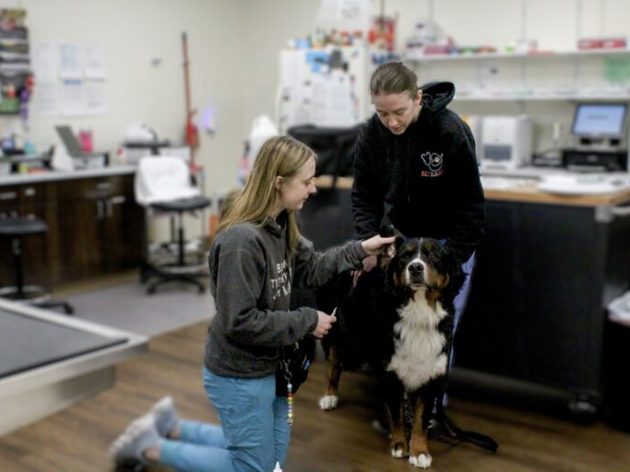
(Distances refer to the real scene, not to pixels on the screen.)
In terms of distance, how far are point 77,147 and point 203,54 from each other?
2.24m

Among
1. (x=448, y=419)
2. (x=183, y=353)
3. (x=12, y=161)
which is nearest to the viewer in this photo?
(x=448, y=419)

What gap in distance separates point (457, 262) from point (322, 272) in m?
0.18

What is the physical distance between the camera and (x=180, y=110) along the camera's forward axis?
7.45 meters

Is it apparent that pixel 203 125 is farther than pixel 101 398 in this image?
Yes

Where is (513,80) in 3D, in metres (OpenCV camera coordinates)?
(1.76, -1.38, 6.44)

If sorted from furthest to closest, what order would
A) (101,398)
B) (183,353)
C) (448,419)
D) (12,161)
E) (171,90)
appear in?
(171,90) → (12,161) → (183,353) → (101,398) → (448,419)

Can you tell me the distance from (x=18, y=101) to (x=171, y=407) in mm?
3809

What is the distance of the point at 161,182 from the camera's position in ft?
19.9

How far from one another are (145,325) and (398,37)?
375cm

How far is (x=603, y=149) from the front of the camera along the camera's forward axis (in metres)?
5.53

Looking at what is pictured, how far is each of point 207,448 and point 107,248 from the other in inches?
174

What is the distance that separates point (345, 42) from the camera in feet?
21.0

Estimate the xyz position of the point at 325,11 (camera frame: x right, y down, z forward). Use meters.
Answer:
(0.09, -2.00, 6.46)

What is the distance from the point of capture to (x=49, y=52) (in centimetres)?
611

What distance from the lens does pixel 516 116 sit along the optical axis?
6.17 m

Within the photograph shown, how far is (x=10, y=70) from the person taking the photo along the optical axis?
5.76 m

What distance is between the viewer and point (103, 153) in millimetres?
6040

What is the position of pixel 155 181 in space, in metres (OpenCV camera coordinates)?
(-1.33, -0.46, 6.04)

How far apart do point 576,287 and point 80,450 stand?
232 cm

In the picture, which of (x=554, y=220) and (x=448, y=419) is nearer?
(x=448, y=419)

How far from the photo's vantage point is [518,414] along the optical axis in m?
3.03

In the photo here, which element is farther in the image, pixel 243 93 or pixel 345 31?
pixel 243 93
